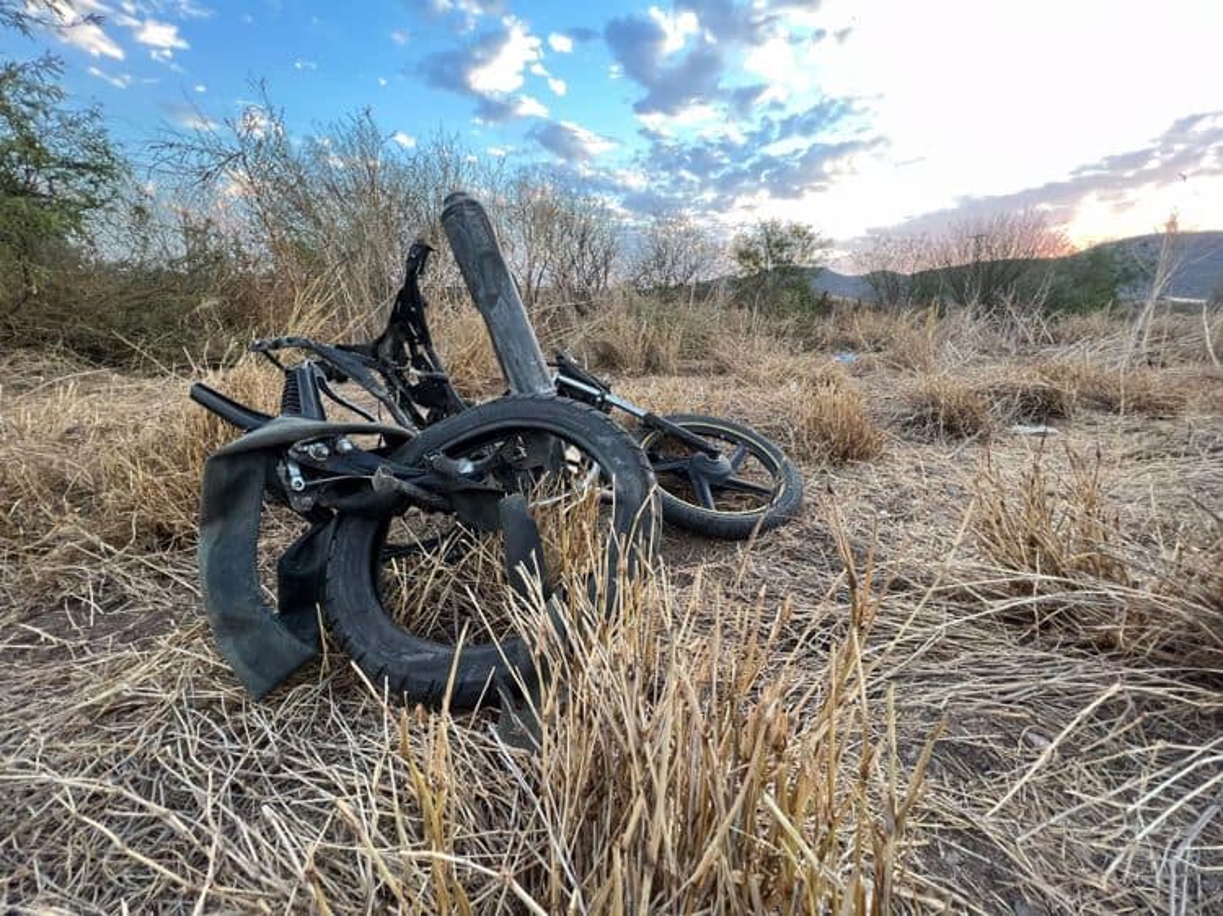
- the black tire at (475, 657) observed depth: 1.06 meters
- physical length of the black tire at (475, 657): 0.59 meters
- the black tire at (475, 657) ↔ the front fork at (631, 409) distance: 0.98 meters
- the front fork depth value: 1.90 meters
